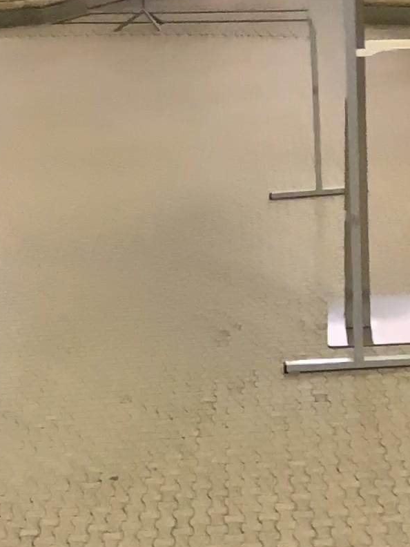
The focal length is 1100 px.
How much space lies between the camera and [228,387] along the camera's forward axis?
3090 millimetres

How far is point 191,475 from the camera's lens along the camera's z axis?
2.64 m

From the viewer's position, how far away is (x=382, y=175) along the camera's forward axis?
196 inches

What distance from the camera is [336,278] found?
12.5ft

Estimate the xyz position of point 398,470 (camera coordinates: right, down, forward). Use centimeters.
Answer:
(46, 47, 258)

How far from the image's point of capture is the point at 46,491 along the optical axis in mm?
2631

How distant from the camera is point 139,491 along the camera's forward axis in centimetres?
259

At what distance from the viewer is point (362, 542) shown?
2303 millimetres

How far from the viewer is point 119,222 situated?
4669 millimetres

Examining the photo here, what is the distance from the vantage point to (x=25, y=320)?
3.73 m
